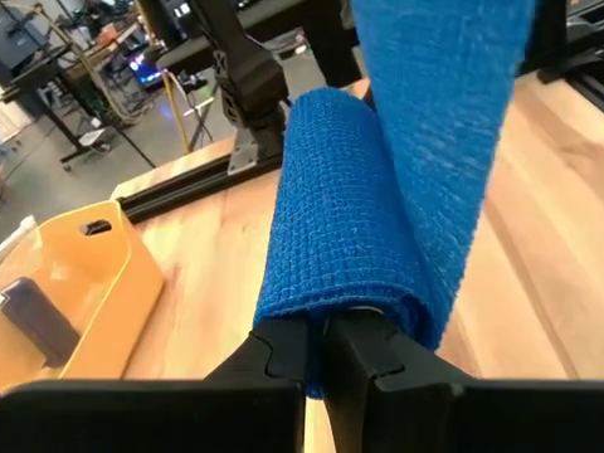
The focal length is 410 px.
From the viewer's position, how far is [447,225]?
101mm

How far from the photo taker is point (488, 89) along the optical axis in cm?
8.7

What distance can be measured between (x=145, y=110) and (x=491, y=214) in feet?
14.068

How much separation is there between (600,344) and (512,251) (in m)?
0.098

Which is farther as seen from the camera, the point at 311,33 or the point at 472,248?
the point at 311,33

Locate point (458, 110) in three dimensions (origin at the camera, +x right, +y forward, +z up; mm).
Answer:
(34, 92, 26)

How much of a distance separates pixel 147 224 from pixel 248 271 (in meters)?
0.276

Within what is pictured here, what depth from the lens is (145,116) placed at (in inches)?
158.36

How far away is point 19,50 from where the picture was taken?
3.284 meters

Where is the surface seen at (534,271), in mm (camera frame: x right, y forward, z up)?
(184, 334, -36)

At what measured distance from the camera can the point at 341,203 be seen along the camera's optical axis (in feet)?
0.330

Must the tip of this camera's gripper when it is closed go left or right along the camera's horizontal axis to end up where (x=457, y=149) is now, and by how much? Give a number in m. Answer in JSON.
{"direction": "right", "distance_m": 0.032}

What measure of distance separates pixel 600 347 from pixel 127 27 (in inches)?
174.71

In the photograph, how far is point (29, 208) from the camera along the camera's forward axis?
3549 millimetres

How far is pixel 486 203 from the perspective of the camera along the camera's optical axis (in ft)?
1.330

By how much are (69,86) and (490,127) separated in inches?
165.56

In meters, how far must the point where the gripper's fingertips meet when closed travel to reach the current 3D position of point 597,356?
0.257

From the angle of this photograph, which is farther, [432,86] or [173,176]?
[173,176]

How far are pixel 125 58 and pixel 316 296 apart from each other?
4.509m

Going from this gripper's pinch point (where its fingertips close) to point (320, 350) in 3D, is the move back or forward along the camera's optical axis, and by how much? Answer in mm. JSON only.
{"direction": "back", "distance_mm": 19}

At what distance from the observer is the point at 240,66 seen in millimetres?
514

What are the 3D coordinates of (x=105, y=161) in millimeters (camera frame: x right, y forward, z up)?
(-1780, 3566, 585)

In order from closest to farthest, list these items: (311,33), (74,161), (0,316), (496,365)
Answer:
(496,365) < (0,316) < (311,33) < (74,161)

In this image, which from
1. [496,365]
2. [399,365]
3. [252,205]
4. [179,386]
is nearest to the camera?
[179,386]

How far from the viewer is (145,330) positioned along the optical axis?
18.70 inches

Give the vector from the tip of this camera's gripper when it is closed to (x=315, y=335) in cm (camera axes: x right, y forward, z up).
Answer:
(0.0, -2.2, -0.3)

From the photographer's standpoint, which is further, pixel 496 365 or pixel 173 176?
pixel 173 176
